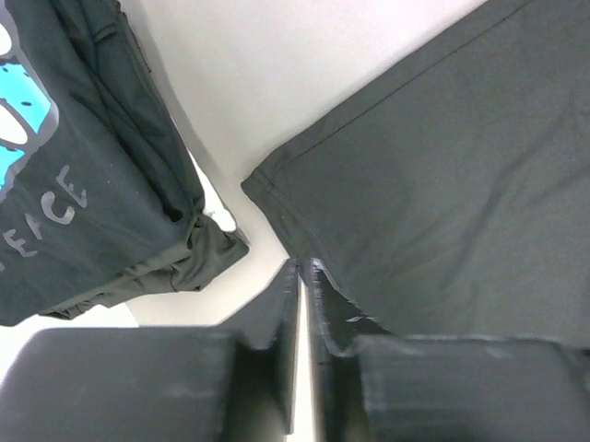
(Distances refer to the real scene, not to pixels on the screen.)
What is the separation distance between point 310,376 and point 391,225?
152 mm

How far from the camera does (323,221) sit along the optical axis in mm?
259

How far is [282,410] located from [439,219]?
181 mm

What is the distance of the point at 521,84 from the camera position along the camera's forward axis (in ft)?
0.648

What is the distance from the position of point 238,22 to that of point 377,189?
14.6 centimetres

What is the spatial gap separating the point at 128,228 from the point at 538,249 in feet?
0.877

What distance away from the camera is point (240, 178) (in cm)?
27.2

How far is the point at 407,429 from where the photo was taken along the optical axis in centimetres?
2.9

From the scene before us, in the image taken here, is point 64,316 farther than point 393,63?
Yes

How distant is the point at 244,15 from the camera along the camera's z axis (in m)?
0.237

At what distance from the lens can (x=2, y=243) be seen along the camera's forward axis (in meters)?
0.280

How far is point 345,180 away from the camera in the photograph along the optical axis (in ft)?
0.805

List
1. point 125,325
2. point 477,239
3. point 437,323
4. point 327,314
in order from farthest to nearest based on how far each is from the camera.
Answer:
point 125,325 → point 437,323 → point 477,239 → point 327,314

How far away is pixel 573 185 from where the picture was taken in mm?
203

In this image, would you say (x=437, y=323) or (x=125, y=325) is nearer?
(x=437, y=323)

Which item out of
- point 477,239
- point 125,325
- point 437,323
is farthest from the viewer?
point 125,325

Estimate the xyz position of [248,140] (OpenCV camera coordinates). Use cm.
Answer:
(-3.7, -5.9, 26.1)

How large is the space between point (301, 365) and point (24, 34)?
11.44 inches

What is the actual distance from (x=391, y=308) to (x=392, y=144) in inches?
4.60

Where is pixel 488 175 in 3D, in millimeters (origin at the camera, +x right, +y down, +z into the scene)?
(114, -28, 216)

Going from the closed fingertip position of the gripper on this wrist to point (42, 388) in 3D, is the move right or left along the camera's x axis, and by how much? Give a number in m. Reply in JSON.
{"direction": "left", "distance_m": 0.024}

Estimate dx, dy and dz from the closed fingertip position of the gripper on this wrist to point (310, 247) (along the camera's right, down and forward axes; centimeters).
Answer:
(0.7, 0.0, 11.7)

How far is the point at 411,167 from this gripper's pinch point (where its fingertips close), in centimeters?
11.9

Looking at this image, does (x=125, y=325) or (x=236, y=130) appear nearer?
(x=236, y=130)

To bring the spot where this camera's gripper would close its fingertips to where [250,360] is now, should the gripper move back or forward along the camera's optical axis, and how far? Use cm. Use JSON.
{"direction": "back", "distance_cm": 10.5}

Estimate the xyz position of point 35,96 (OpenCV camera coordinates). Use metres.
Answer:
(-0.157, -0.074, 0.211)

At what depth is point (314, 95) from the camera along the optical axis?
23.7 cm
